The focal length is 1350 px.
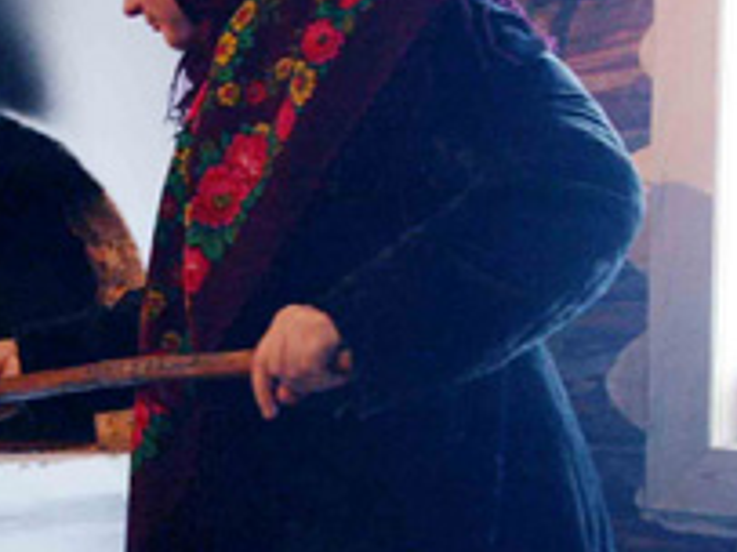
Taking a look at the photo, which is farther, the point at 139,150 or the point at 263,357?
the point at 139,150

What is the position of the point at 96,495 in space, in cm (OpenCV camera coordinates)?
(-51, 41, 247)

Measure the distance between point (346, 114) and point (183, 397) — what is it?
0.36 m

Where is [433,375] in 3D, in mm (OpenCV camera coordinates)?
(57, 95, 1298)

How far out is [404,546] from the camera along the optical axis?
1.38 m

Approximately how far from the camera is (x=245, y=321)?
142 centimetres

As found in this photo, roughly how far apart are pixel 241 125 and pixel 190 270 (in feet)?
0.55

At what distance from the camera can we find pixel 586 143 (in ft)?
4.56

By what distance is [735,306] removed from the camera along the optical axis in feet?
8.26

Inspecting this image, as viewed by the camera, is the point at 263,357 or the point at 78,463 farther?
the point at 78,463

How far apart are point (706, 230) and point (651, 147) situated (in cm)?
19

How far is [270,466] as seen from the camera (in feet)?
4.63

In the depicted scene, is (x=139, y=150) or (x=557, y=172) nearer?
(x=557, y=172)

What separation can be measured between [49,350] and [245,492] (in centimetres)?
49

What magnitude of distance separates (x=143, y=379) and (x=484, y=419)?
1.19 feet

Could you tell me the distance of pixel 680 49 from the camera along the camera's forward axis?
99.9 inches

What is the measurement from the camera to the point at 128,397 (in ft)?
6.01

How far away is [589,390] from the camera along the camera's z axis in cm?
265

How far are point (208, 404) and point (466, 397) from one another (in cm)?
28

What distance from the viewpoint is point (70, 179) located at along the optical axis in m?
2.67

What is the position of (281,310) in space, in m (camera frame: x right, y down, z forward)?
(-0.09, 0.03, 1.36)
